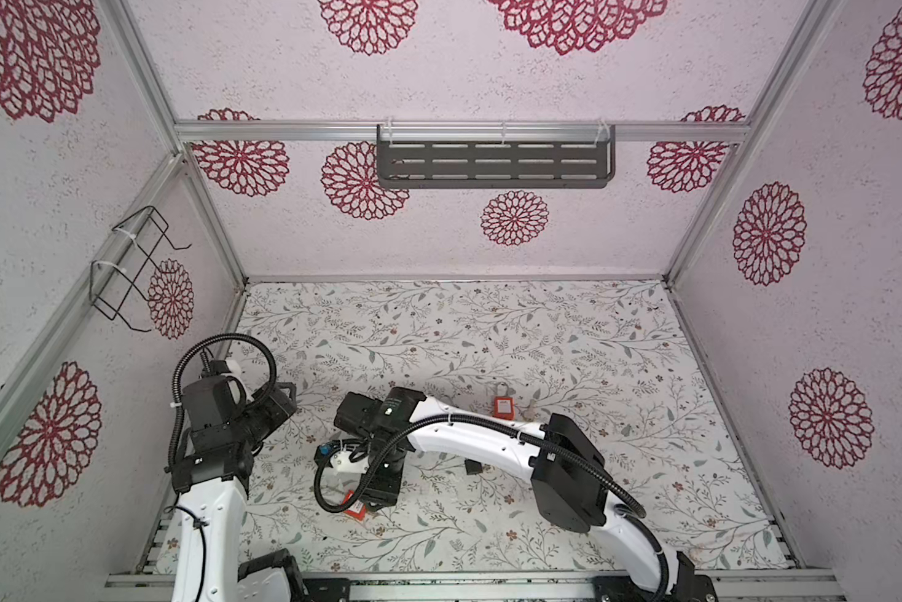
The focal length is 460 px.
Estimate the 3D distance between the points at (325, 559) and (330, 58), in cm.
90.6
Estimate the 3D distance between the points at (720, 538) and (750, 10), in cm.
93.6
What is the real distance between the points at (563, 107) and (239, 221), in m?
0.790
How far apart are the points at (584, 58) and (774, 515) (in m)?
0.946
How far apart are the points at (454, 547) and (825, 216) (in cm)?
87.4
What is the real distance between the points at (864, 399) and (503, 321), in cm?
67.7
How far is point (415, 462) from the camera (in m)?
0.915
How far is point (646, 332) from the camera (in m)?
1.126
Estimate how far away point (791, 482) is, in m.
0.889
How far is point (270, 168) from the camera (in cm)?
102.1
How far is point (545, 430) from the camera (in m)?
0.552
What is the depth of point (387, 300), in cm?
118.9
